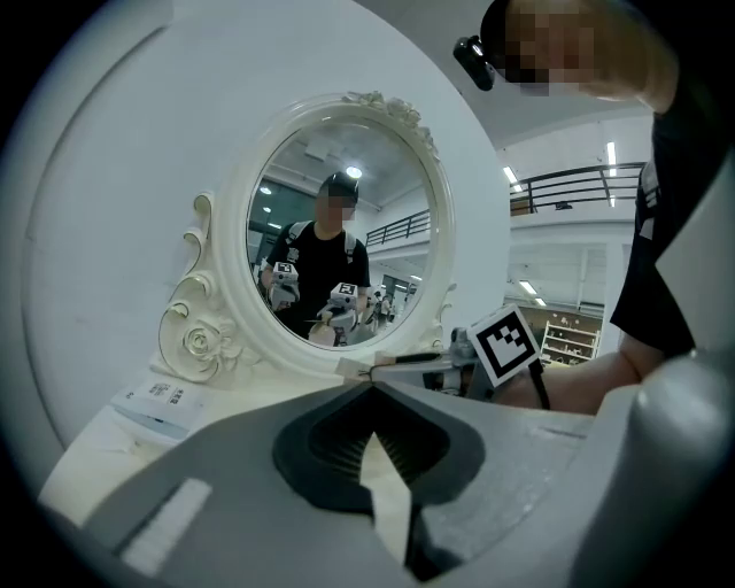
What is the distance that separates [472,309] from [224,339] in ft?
2.32

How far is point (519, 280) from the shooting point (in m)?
3.21

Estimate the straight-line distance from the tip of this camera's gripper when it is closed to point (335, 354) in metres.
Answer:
0.26

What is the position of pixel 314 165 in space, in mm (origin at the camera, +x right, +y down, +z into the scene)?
(-115, -269, 300)

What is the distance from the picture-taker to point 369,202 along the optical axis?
1.230 ft

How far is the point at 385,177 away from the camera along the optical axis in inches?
15.08

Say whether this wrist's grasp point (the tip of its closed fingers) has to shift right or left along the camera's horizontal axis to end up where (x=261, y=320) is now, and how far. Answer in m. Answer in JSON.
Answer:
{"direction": "left", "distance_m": 0.183}

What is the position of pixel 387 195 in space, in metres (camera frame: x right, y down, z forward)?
(0.045, -0.249, 0.394)

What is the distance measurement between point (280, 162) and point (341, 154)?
0.450ft

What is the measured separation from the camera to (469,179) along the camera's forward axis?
0.51 meters

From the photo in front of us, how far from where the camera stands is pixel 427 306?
0.45 meters

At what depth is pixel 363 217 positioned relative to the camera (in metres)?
0.37

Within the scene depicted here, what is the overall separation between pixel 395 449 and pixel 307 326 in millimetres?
292

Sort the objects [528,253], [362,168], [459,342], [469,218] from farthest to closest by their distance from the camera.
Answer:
[528,253]
[469,218]
[362,168]
[459,342]

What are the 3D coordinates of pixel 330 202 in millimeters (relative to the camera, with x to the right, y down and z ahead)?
(-82, -195, 331)

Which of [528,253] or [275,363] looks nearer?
[275,363]

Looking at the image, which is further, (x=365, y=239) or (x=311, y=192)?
(x=365, y=239)

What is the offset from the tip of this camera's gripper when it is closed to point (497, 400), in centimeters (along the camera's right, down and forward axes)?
(12.8, 5.7, 3.2)

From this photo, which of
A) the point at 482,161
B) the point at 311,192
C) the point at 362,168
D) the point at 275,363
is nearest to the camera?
the point at 275,363

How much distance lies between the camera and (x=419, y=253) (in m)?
0.46

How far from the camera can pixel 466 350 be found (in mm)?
173

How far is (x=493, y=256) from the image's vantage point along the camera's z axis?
0.66 m

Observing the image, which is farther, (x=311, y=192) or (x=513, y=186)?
(x=513, y=186)

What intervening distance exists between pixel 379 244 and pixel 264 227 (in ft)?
0.81

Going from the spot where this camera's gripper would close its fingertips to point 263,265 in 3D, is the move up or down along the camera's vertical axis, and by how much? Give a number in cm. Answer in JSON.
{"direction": "up", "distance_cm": 10.7}

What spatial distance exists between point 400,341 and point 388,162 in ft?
1.49

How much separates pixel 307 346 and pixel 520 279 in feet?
15.03
